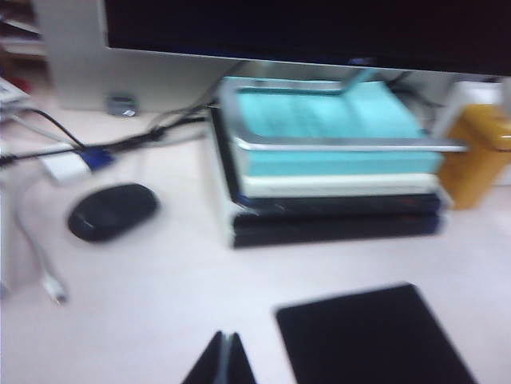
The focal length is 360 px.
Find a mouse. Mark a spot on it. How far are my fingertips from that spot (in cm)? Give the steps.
Where the fingertips would meet: pixel (226, 338), depth ≈ 9.5 cm
Mouse: pixel (112, 210), depth ≈ 39.2 cm
Ahead = object depth - fingertip depth = 39.2 - 9.5 = 29.7 cm
Right of the fingertips ≈ -15.2 cm
Down from the fingertips ≈ -2.0 cm
Total distance = sqrt(ahead^2 + right^2 + down^2) = sqrt(29.7^2 + (-15.2)^2 + (-2.0)^2) = 33.4 cm
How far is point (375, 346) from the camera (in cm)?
36.6
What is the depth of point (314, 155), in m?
0.416
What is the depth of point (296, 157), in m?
0.409
